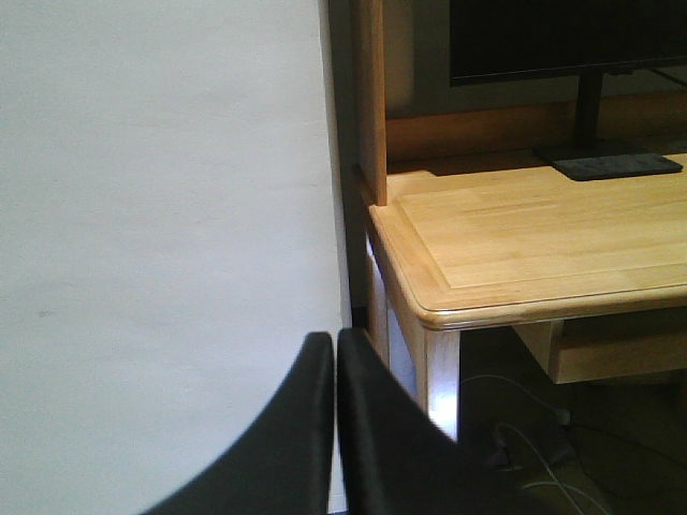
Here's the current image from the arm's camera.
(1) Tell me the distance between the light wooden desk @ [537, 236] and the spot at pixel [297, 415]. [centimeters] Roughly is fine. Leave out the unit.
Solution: 63
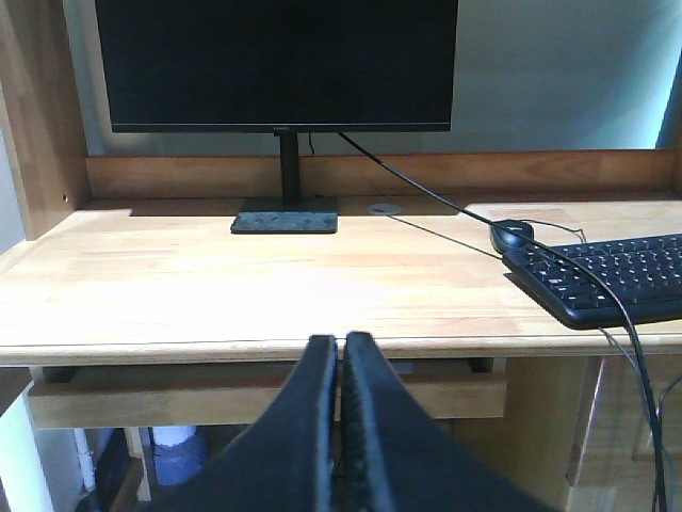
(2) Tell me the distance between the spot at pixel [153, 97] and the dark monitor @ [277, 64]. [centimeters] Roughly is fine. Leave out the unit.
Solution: 19
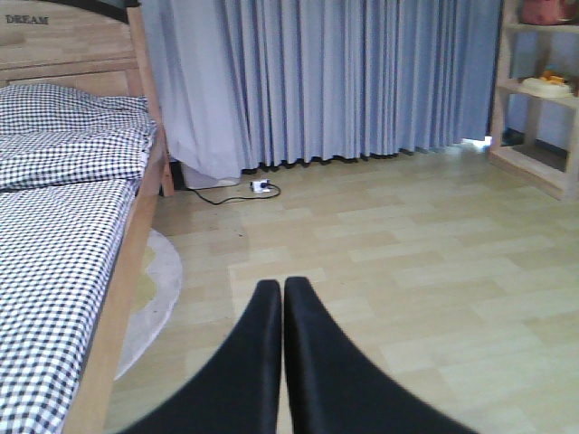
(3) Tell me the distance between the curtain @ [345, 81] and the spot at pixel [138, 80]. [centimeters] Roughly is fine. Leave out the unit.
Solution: 117
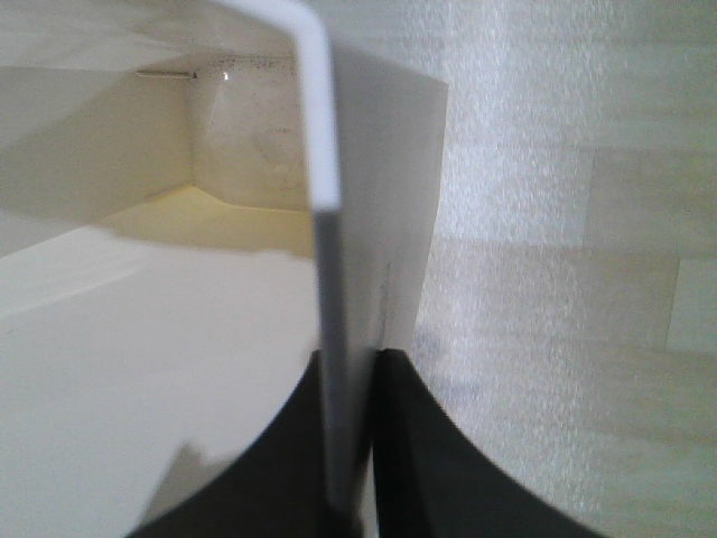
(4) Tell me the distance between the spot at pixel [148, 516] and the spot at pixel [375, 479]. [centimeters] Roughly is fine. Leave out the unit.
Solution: 18
